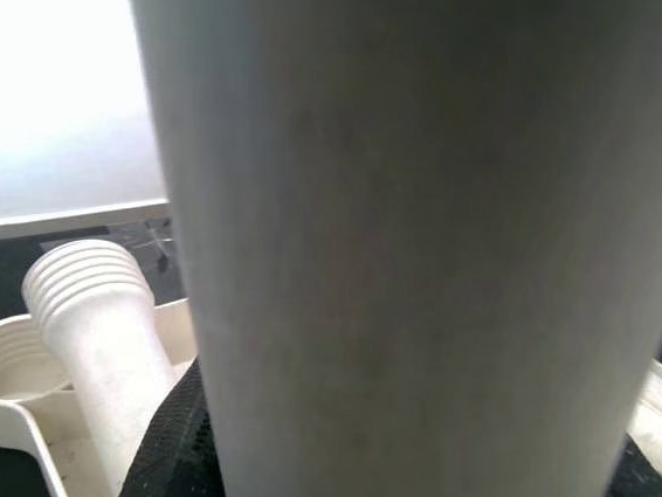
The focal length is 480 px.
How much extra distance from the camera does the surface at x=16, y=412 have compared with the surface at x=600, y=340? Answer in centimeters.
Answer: 16.2
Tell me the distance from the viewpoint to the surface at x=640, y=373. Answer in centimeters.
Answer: 6.1
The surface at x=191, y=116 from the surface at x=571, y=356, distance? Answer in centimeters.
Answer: 4.9
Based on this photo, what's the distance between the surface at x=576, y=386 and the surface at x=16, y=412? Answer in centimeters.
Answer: 24.2
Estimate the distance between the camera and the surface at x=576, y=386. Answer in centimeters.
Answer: 5.5
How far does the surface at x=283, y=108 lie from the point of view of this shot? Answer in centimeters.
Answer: 4.6
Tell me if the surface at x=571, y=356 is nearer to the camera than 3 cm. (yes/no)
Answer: no
